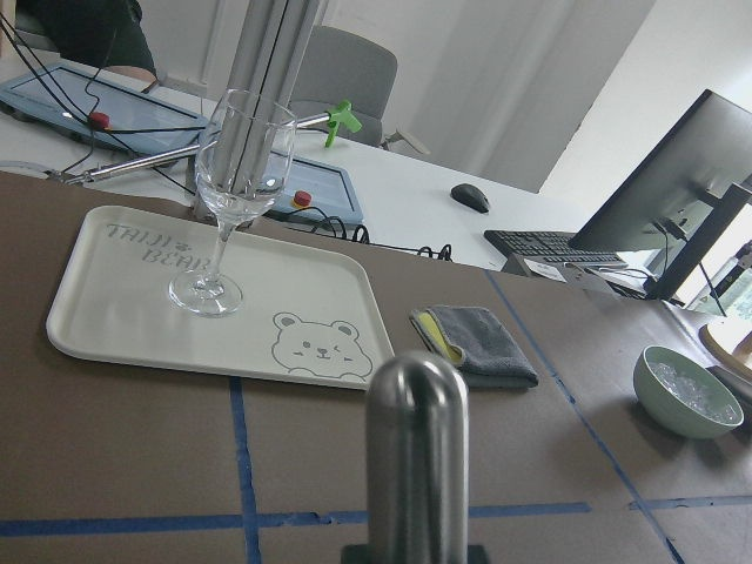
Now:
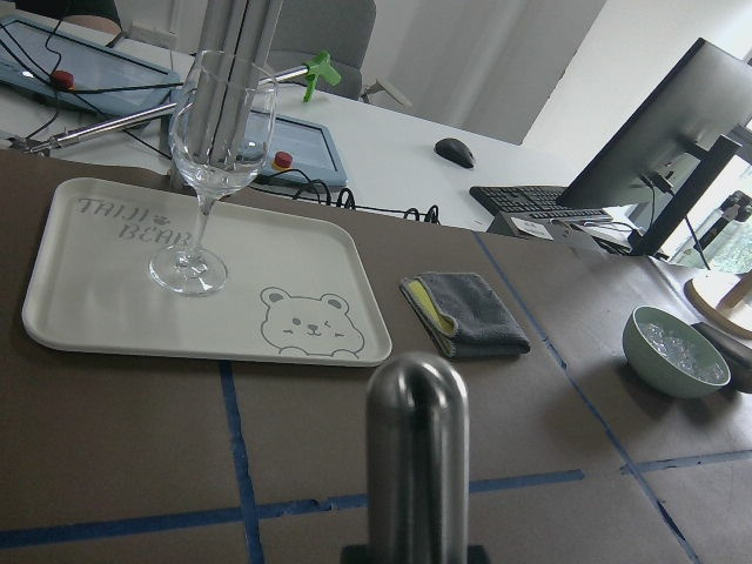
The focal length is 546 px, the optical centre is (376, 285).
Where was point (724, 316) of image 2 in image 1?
[740, 362]
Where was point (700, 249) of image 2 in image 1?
[717, 296]
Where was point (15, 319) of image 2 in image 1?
[40, 328]
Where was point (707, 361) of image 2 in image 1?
[720, 402]
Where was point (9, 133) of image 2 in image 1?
[46, 167]
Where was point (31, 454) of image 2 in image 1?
[45, 452]
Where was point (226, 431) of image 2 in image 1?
[232, 443]
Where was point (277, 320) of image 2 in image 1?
[288, 342]
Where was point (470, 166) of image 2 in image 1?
[485, 211]
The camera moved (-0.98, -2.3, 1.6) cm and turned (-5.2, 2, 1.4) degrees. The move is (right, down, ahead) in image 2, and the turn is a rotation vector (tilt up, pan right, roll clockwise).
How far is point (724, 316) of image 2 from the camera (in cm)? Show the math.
Same point in image 1: (740, 362)
Lens distortion: small
Corrected for the turn = (740, 362) rotated by (5.2, -2, -1.4) degrees = (712, 302)
Shift in y = 302 - 316 = -14 px
Pixels from centre = 302 - 285 = 17 px
Depth = (focal length · move down - pixels from centre · move ahead) / shift = (546 · (-2.3) - 17 · 1.6) / (-14) = (-1255.8 - 27.2) / (-14) = -1283 / (-14) = 91.6 cm
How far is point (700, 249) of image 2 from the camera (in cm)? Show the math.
Same point in image 1: (717, 296)
Lens distortion: small
Corrected for the turn = (717, 296) rotated by (5.2, -2, -1.4) degrees = (692, 239)
Shift in y = 239 - 249 = -10 px
Pixels from centre = 239 - 285 = -46 px
Depth = (focal length · move down - pixels from centre · move ahead) / shift = (546 · (-2.3) - (-46) · 1.6) / (-10) = (-1255.8 - (-73.6)) / (-10) = -1182.2 / (-10) = 118.2 cm
